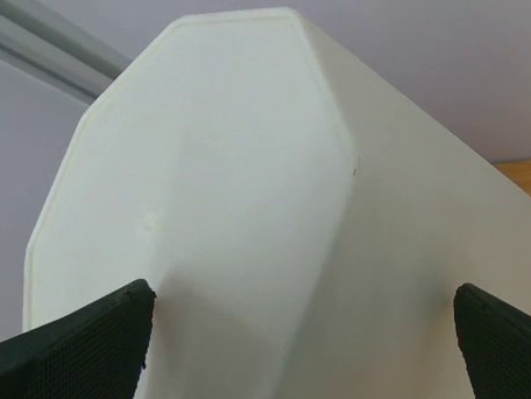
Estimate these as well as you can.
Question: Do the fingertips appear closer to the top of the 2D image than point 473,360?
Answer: yes

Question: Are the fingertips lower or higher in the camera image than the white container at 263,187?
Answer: lower

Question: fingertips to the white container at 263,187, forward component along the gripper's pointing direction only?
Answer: 0.7 cm

